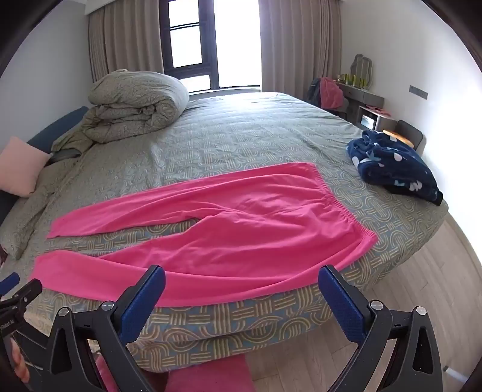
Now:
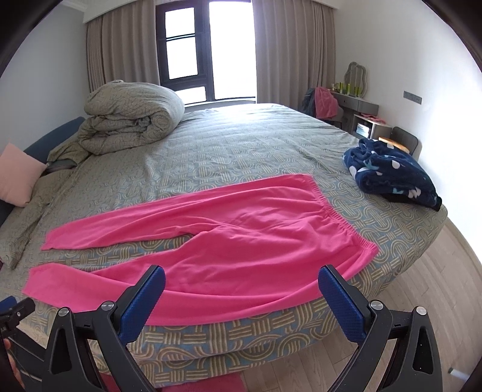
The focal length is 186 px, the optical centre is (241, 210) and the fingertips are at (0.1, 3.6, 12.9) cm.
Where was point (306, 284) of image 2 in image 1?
[307, 268]
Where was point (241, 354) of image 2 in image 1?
[244, 336]
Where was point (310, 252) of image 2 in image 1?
[311, 237]
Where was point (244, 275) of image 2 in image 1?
[248, 257]
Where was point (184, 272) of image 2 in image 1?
[190, 254]
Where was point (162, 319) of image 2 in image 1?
[168, 300]
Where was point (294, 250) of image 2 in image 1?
[296, 235]
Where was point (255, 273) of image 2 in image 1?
[259, 256]
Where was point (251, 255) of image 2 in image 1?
[256, 239]
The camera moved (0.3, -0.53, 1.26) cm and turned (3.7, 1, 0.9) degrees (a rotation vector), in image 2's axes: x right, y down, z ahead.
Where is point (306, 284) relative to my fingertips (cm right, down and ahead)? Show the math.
Match in image 1: (307, 268)
Lens distortion: too large to triangulate
Estimated depth ≈ 26.6 cm
Right of the camera ≈ 10.2 cm
Down from the camera ≈ 11.7 cm
Offset = (right, down, depth) - fingertips = (10.2, 11.7, 26.6) - (0.1, 3.6, 12.9) = (10.1, 8.1, 13.7) cm
Between the fingers? no
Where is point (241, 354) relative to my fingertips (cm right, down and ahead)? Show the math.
Match in image 1: (244, 336)
Lens distortion: too large to triangulate
Estimated depth ≈ 23.0 cm
Right of the camera ≈ 0.0 cm
Down from the camera ≈ 22.7 cm
Offset = (right, down, depth) - fingertips = (0.0, 22.7, 23.0) - (0.1, 3.6, 12.9) = (-0.1, 19.1, 10.1) cm
Between the fingers? no
